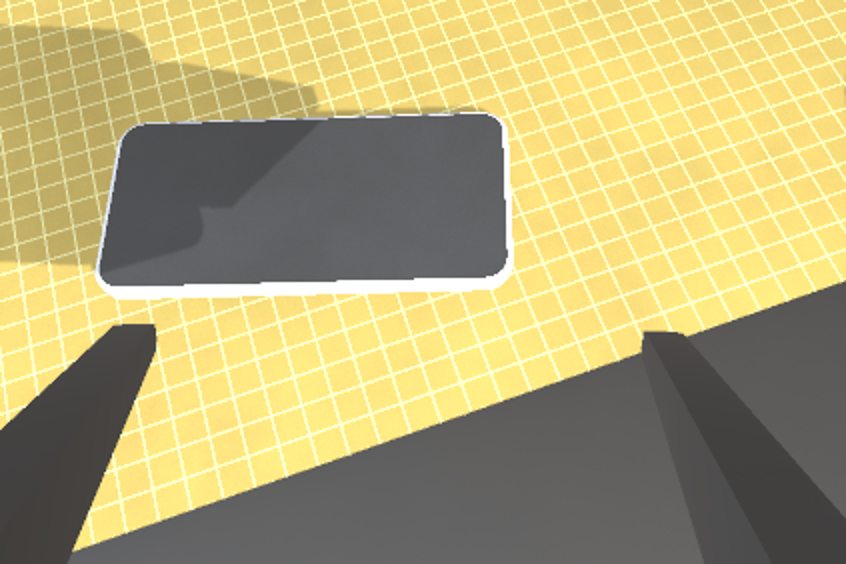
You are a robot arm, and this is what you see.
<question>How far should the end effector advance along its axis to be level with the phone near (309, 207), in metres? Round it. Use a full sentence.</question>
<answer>Along the tool axis, the phone near (309, 207) sits beyond the tool tip by 0.17m.</answer>
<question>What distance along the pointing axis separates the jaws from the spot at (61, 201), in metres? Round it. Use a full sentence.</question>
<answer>The axial distance from the jaws to the spot at (61, 201) is 0.19m.</answer>
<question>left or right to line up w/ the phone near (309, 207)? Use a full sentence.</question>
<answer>From the hand's current position, the phone near (309, 207) is to the left.</answer>
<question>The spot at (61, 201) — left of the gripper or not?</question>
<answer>yes</answer>
